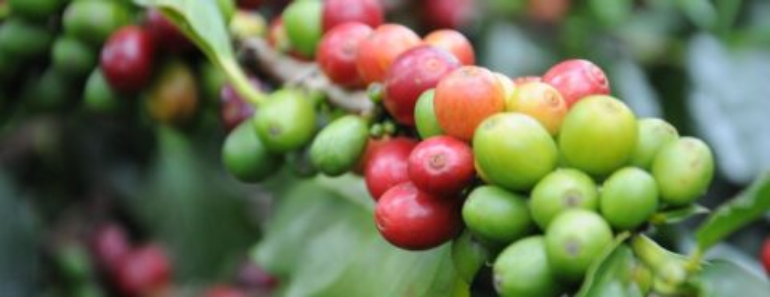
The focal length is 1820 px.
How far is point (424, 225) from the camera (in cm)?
30.7
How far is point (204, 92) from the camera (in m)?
0.417
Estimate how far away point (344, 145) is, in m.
0.335
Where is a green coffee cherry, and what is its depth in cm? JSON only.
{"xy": [514, 151], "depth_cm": 29.1}
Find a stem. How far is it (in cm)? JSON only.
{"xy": [243, 82], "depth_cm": 37.1}
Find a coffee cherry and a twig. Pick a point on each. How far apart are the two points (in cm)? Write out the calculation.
Coffee cherry: at (416, 217), depth ~ 30.6 cm
Twig: at (305, 77), depth ~ 36.8 cm
Difference in the image plane ~ 3.4 cm
Depth difference = 36.8 - 30.6 = 6.2 cm
Straight-line distance = sqrt(difference in the image plane**2 + depth difference**2) = sqrt(3.4**2 + 6.2**2) = 7.1 cm
